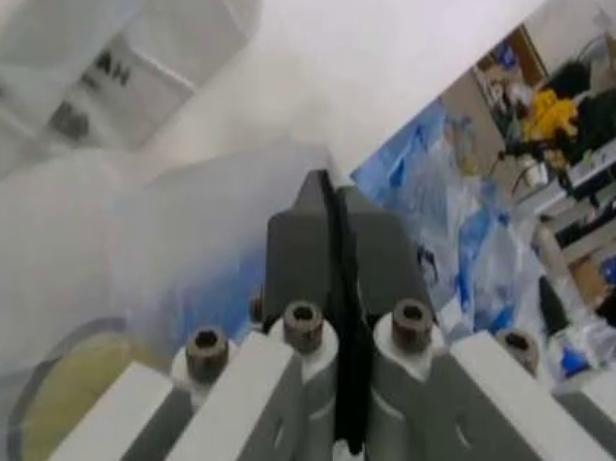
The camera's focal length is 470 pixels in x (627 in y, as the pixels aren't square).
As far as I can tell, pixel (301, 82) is 532 mm from the camera.
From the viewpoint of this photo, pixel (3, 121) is 316 mm away.
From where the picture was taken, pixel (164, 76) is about 416 mm away.
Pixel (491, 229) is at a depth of 1009 mm.
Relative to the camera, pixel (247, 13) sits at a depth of 387 mm.
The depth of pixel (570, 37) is 4201 mm.
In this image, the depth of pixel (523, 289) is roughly 1029 mm.
